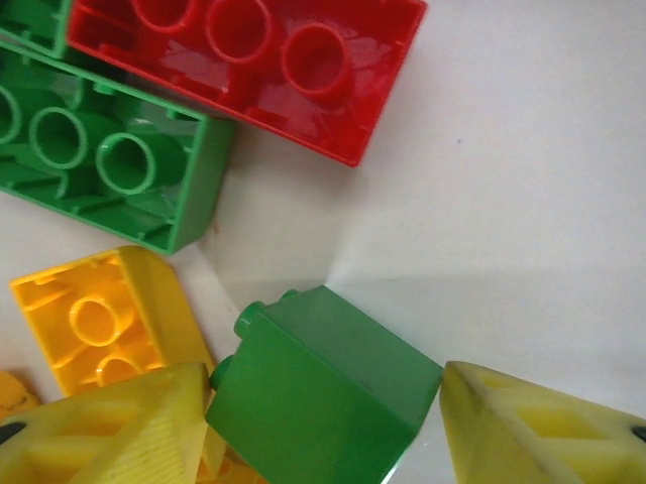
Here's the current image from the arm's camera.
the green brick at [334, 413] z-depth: 8 centimetres
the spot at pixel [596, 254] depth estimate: 10 centimetres
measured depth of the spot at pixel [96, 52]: 8 centimetres
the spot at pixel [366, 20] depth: 8 centimetres
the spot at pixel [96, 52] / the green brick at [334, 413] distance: 8 centimetres
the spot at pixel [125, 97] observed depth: 10 centimetres
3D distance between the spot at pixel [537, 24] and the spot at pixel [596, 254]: 6 centimetres
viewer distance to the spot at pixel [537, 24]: 9 centimetres
